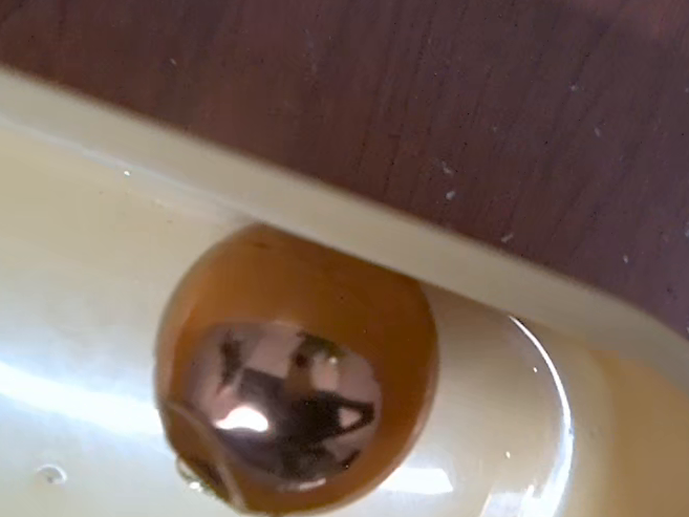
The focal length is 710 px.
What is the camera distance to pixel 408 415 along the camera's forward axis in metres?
0.127

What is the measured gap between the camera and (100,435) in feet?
0.526

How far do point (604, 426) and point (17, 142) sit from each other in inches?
5.09

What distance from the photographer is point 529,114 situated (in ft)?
0.465

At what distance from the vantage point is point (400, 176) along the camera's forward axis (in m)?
0.146

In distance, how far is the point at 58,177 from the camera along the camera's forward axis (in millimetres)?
150

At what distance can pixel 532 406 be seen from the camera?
0.152 m

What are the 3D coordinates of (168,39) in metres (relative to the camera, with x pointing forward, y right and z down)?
(0.144, -0.032, -0.039)

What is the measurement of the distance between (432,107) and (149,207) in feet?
0.193

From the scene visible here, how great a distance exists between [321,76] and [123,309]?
2.34 inches

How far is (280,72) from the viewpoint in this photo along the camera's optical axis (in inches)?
5.66

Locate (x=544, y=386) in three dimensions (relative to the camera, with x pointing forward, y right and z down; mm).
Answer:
(151, 45, 26)

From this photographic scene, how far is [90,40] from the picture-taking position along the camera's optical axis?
145 millimetres

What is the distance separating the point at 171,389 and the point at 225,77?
57mm

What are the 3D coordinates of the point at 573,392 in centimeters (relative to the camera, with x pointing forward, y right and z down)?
(15.0, 5.1, 2.8)

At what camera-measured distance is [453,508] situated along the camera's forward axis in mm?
157

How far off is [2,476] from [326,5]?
11.2 cm

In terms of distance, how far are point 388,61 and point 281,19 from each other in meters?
0.022
